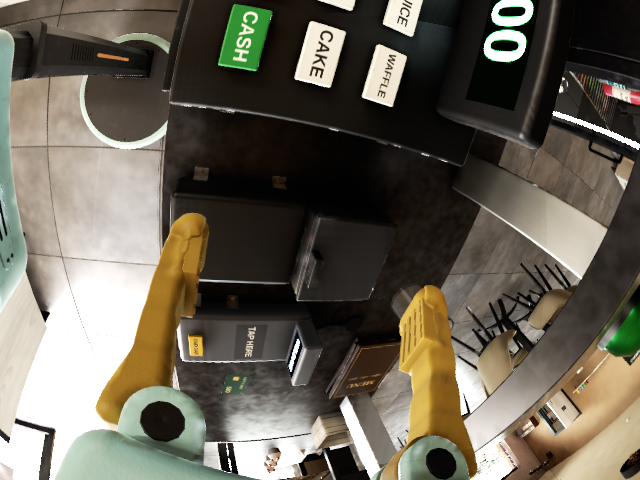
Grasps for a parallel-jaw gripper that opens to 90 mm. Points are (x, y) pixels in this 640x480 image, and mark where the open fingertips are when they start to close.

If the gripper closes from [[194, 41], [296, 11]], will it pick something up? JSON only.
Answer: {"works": true}

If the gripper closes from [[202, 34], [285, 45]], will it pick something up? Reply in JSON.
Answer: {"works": true}

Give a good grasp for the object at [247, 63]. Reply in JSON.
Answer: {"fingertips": [[211, 33], [277, 44]]}

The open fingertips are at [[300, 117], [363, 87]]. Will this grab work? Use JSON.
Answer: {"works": false, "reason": "misses"}

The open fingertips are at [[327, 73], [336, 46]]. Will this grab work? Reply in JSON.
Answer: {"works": false, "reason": "too_narrow"}

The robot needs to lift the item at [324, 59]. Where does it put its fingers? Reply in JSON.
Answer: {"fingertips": [[286, 46], [347, 63]]}

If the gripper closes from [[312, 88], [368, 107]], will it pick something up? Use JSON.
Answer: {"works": false, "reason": "slips"}

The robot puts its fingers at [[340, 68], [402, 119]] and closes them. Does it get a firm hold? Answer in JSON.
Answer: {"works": false, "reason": "blocked"}

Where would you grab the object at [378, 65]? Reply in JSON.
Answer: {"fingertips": [[355, 65], [406, 85]]}

